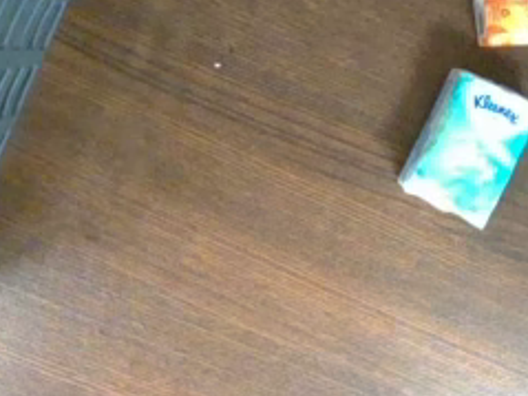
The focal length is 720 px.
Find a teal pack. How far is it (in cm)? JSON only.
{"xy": [473, 138], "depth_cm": 39.2}
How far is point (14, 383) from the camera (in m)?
0.421
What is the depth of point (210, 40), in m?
0.418
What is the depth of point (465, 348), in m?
0.427
